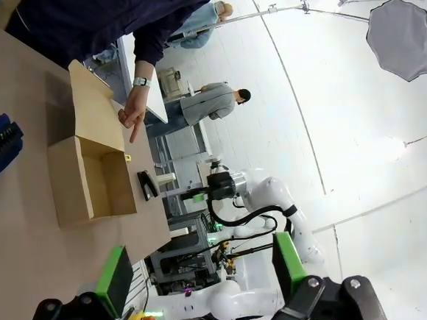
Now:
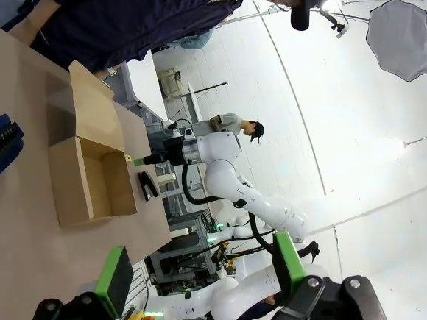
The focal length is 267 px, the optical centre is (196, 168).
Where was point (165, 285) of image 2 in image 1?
[165, 284]
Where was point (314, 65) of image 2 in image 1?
[314, 65]
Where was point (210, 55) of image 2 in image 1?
[210, 55]
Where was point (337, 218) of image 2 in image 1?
[337, 217]
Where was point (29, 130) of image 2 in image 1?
[28, 130]
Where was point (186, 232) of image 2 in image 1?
[186, 232]
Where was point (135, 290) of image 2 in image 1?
[134, 290]
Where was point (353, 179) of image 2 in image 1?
[352, 178]
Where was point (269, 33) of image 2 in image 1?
[269, 33]
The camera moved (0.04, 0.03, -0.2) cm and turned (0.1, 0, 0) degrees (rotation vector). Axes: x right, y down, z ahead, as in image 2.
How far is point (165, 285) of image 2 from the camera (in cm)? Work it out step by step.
In image 1: (165, 284)
Lens distortion: too large to triangulate
Depth by eye ≈ 284.1 cm
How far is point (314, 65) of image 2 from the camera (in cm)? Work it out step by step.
In image 1: (314, 65)
Lens distortion: too large to triangulate
Depth by eye ≈ 399.9 cm
